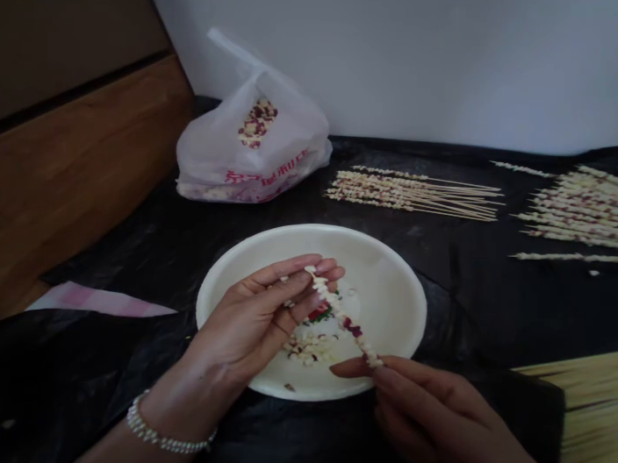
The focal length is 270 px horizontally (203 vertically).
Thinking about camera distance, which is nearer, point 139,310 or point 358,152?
point 139,310

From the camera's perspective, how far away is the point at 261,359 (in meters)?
0.205

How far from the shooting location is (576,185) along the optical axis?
415 mm

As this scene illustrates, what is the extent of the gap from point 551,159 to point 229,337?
61.6 cm

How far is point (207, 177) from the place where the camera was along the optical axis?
378 millimetres

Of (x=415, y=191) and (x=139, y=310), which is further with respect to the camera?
(x=415, y=191)

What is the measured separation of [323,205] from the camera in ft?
1.433

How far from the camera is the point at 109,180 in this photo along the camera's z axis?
0.393 meters

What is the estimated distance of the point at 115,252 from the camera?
14.98 inches

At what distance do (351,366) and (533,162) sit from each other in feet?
1.772

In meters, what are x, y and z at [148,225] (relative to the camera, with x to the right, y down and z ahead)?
(-0.248, -0.012, 0.415)

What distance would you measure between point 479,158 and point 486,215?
0.593 feet

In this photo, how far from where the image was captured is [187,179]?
1.297 ft

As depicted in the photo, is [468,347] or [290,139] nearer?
[468,347]

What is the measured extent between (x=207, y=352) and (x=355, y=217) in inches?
11.90

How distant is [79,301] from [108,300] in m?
0.037

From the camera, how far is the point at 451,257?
0.358m

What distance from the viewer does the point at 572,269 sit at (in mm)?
343

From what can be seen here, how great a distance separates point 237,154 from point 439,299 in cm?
33.0

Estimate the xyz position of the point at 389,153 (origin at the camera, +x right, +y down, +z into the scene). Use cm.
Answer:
(15.0, -19.2, 51.1)

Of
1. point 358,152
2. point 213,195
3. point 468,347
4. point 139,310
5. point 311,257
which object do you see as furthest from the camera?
point 358,152

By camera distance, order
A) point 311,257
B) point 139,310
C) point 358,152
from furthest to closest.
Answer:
1. point 358,152
2. point 139,310
3. point 311,257

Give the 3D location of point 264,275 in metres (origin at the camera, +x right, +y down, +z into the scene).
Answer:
(-0.040, 0.051, 0.243)
